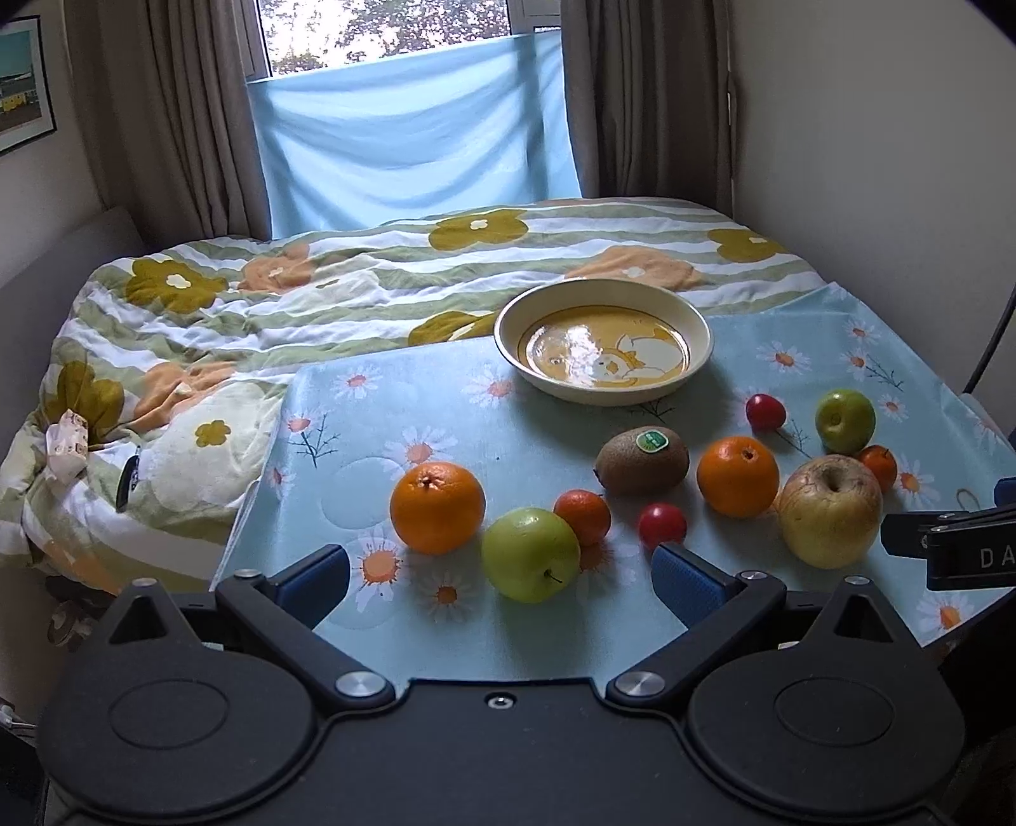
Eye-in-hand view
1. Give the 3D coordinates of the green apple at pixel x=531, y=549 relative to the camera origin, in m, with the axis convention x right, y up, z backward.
(0.016, -0.058, -0.250)
